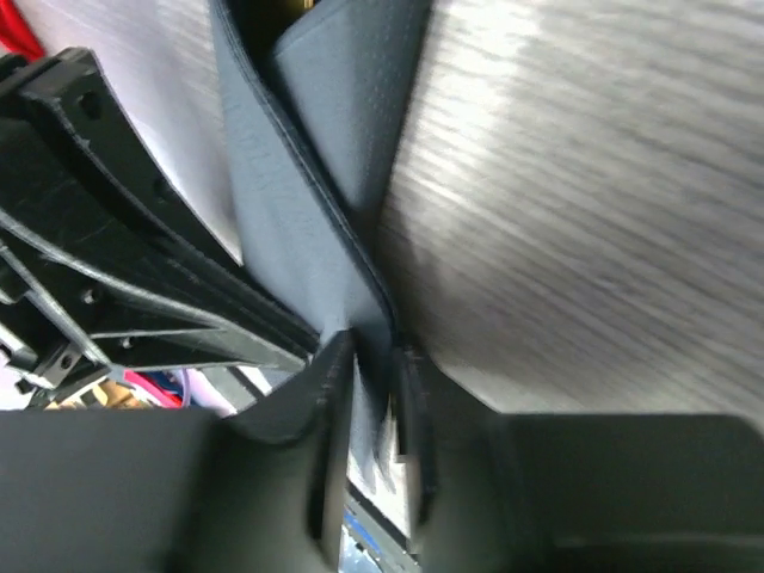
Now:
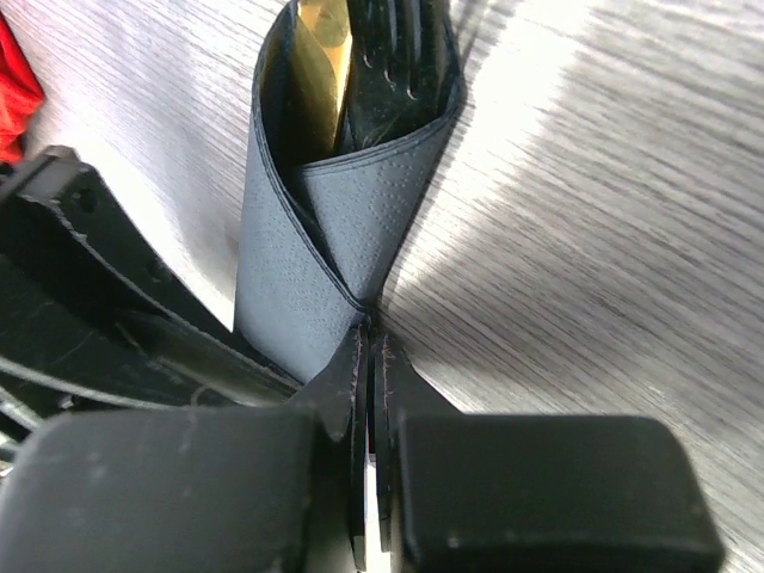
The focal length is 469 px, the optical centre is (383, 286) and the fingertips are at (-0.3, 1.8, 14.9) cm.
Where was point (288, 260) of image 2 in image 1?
[278, 172]
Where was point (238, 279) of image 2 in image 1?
[237, 206]
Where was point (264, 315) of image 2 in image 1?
[268, 247]
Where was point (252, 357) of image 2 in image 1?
[258, 291]
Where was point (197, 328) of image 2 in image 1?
[203, 254]
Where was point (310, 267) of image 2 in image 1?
[301, 177]
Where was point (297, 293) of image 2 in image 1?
[294, 213]
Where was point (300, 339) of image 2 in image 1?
[307, 276]
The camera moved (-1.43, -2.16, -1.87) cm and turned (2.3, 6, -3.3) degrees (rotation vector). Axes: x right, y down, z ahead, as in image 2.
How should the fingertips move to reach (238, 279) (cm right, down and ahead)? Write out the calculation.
In image 1: (237, 206)
Lens distortion: small
With the camera's turn undone = (237, 206) rotated by (-2.3, -6, 3.3) degrees = (187, 213)
Parallax in y = 213 - 279 = -66 px
Pixels from centre = 213 - 286 = -73 px
Depth = (focal length * move down - pixels from centre * move ahead) / parallax = (469 * (-2.16) - (-73) * (-1.87)) / (-66) = (-1013.04 - 136.51) / (-66) = -1149.55 / (-66) = 17.4 cm
Right of the camera = (x - centre x) * depth / focal length = (238 - 383) * 17.4 / 469 = -5.4 cm
Down from the camera = (y - centre y) * depth / focal length = (279 - 286) * 17.4 / 469 = -0.3 cm
From the fingertips = (right, down, depth) - fingertips = (-5.4, -0.3, 17.4) - (-0.3, 1.8, 14.9) = (-5.1, -2.1, 2.5) cm
If I closed now, would that point be between the fingertips? no
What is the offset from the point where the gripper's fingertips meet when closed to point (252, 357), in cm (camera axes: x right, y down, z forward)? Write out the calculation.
In image 1: (258, 291)
Lens distortion: small
With the camera's turn undone = (258, 291) rotated by (-2.3, -6, 3.3) degrees = (203, 301)
Parallax in y = 301 - 357 = -56 px
Pixels from centre = 301 - 286 = 15 px
Depth = (focal length * move down - pixels from centre * move ahead) / parallax = (469 * (-2.16) - 15 * (-1.87)) / (-56) = (-1013.04 - (-28.05)) / (-56) = -984.99 / (-56) = 17.6 cm
Right of the camera = (x - centre x) * depth / focal length = (252 - 383) * 17.6 / 469 = -4.9 cm
Down from the camera = (y - centre y) * depth / focal length = (357 - 286) * 17.6 / 469 = 2.7 cm
From the fingertips = (right, down, depth) - fingertips = (-4.9, 2.7, 17.6) - (-0.3, 1.8, 14.9) = (-4.6, 0.9, 2.7) cm
If I closed now, would that point be between the fingertips? no
